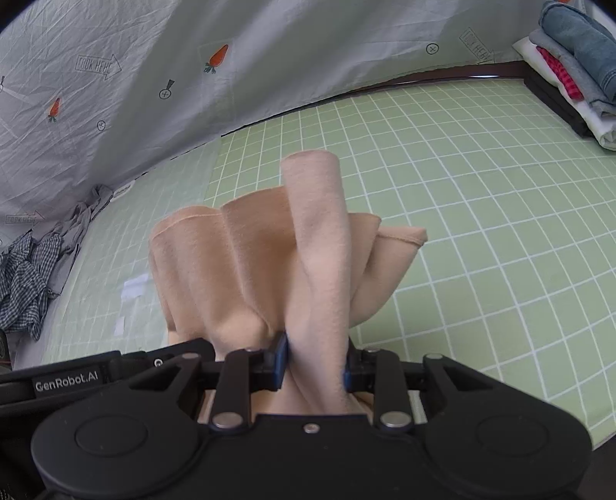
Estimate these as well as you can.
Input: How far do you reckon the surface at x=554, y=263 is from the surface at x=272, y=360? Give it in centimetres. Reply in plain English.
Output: The straight-line distance between the surface at x=554, y=263 and the surface at x=272, y=360 is 29.2cm.
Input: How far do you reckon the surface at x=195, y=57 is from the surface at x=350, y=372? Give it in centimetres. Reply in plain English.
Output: The straight-line distance between the surface at x=195, y=57 and the surface at x=350, y=372 is 63.3cm.
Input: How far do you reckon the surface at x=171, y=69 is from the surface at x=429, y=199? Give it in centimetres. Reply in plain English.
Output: The straight-line distance between the surface at x=171, y=69 and the surface at x=429, y=199 is 56.2cm.
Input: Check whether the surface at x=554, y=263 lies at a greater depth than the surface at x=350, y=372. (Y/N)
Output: Y.
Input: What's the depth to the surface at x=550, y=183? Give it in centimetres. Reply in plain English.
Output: From the viewpoint of this photo, the surface at x=550, y=183 is 27.3cm away.
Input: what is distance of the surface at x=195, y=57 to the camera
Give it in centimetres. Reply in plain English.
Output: From the lens, the surface at x=195, y=57 is about 43.4cm away.
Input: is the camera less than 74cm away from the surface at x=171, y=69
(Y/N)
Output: Y.
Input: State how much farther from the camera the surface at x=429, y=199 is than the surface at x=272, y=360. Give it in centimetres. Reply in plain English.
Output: The depth gap between the surface at x=272, y=360 and the farther surface at x=429, y=199 is 21.6cm.
